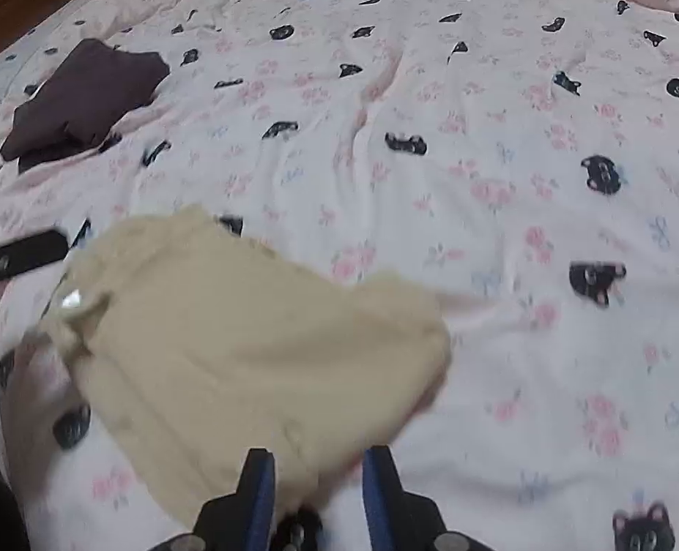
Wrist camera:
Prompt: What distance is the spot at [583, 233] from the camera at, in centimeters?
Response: 22.1 cm

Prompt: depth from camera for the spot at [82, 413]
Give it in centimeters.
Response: 20.9 cm

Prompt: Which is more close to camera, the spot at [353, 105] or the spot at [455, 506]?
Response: the spot at [455, 506]

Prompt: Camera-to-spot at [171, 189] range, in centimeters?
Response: 34.3 cm

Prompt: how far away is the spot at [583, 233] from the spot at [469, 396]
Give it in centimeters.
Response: 11.6 cm

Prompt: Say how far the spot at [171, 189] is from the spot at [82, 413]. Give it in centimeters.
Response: 19.7 cm

